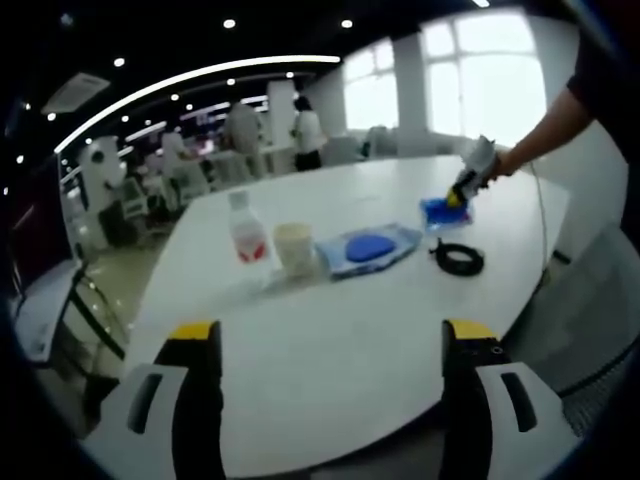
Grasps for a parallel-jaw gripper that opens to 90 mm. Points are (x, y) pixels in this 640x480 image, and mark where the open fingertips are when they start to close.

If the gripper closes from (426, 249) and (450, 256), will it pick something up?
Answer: Yes

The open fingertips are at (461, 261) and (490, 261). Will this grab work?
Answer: Yes

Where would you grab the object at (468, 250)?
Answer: [[461, 259], [490, 272]]

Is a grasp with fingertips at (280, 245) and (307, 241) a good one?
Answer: No

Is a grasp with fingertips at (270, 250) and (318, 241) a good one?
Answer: Yes

